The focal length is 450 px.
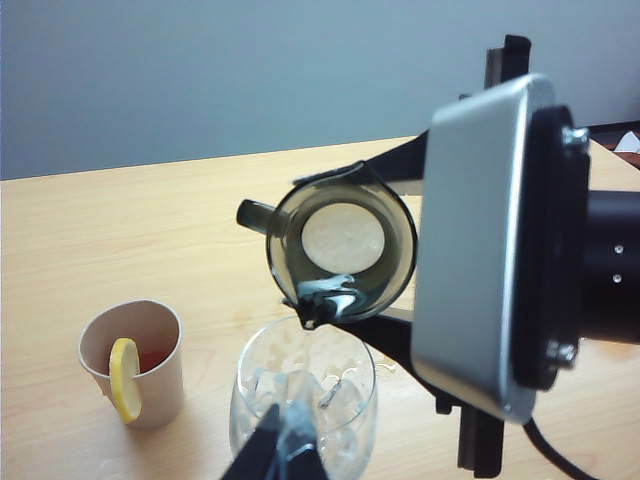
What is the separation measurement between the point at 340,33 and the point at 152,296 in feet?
4.464

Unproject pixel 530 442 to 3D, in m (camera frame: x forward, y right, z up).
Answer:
(0.401, 0.177, -0.177)

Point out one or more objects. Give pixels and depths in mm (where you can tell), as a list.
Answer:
- goblet [301,391]
- smoky grey-green measuring cup [345,251]: 196 mm
- lemon slice [124,382]: 302 mm

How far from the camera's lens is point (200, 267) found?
53.8 cm

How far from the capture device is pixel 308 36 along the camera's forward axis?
5.132 feet

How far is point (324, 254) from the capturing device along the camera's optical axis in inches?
7.89

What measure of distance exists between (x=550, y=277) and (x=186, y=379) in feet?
1.297

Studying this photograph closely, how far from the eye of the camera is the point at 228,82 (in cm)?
158.7

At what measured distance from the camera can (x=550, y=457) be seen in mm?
391

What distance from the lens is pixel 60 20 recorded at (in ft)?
4.427

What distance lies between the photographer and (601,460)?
392 millimetres

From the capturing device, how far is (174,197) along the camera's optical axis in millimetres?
640

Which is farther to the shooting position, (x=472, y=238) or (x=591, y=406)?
(x=591, y=406)

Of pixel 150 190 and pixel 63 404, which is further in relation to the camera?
pixel 150 190

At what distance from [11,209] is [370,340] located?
1.977 feet

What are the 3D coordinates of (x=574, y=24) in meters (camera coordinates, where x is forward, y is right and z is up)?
(2.150, 1.162, 1.024)

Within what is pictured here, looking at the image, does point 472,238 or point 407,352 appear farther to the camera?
point 407,352

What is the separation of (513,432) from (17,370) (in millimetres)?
455
